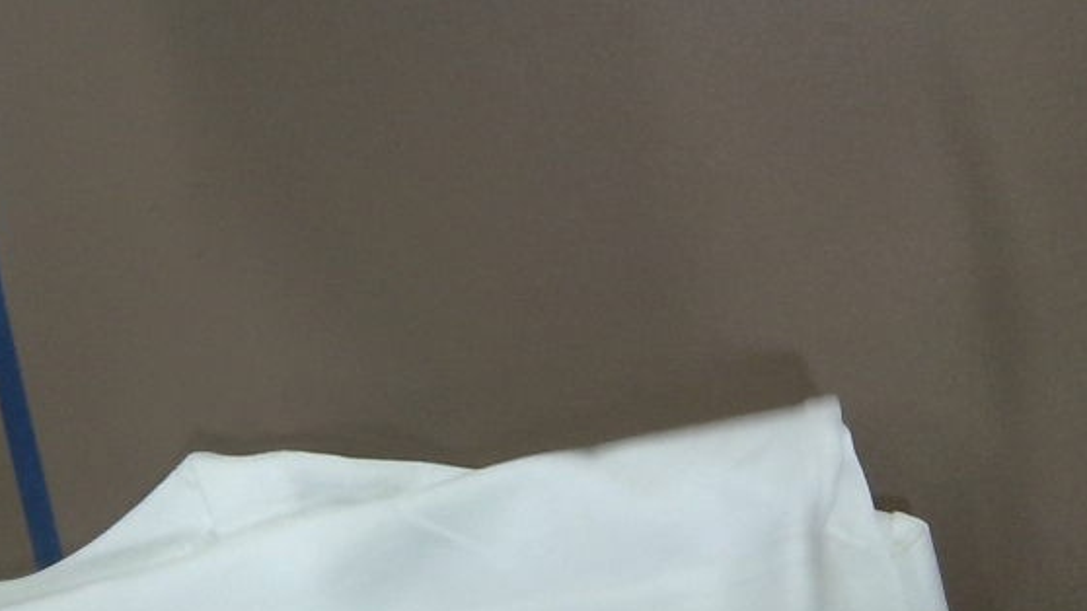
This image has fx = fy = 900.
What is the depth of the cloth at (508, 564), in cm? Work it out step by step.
True span ≈ 26.2 cm
Opposite edges: (59, 564), (936, 564)
Apparent span = 936 − 59 = 877 px
Distance = focal length × true span ÷ apparent span = 900 × 26.2 ÷ 877 = 26.9 cm
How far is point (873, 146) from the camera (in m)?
0.244
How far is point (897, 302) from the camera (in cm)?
24.3
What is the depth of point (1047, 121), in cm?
23.7
